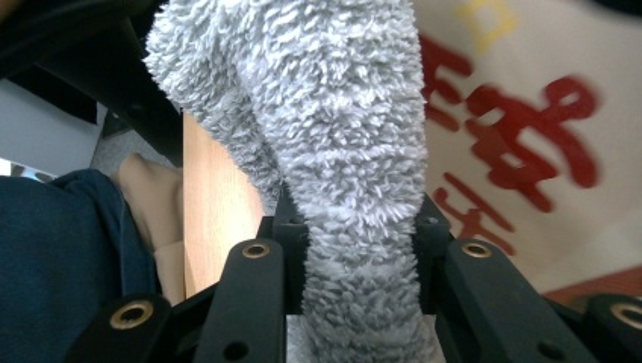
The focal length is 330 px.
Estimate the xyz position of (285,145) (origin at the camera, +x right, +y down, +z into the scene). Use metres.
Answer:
(-0.008, -0.008, 0.075)

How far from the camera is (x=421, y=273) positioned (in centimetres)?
7.8

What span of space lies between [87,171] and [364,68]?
0.367 m

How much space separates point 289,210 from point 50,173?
141.1cm

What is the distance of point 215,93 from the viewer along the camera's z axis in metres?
0.086

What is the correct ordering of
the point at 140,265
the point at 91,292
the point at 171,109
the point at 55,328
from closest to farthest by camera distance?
the point at 55,328 < the point at 91,292 < the point at 140,265 < the point at 171,109

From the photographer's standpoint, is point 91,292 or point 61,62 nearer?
point 91,292

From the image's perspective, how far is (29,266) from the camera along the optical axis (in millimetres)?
197

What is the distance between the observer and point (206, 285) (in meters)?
0.249

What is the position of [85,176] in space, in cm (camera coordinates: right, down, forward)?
(-23.7, -0.5, 32.9)

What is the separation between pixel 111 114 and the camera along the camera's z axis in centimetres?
134.0

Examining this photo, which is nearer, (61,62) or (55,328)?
(55,328)

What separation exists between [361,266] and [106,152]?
1460 millimetres

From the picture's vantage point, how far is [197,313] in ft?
0.223

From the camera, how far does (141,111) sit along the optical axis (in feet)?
1.245

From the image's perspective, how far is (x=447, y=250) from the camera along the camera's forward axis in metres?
0.074

